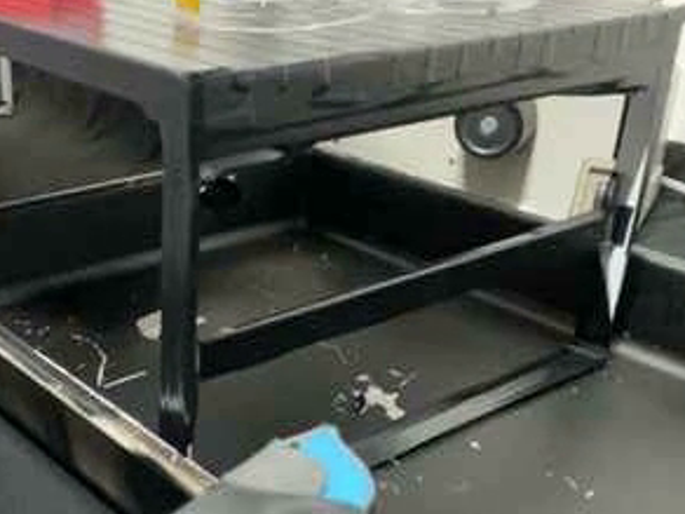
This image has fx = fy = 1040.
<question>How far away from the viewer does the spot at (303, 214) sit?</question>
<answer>Looks like 25.1 in.</answer>
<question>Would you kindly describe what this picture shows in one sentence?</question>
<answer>A black rack with a slatted top stands in a black tray scattered with small pale scraps, with a grey and blue gripper tip at the bottom edge.</answer>
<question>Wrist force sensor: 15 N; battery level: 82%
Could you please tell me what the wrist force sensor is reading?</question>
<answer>The wrist force sensor is reading 15 N.</answer>
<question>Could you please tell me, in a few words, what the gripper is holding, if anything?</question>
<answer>Nothing that can be seen</answer>
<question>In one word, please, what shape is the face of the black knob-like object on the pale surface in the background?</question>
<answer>Round</answer>
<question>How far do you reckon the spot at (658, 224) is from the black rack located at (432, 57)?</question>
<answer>I'd say 14.9 in.</answer>
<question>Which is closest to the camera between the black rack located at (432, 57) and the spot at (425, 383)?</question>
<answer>The black rack located at (432, 57).</answer>
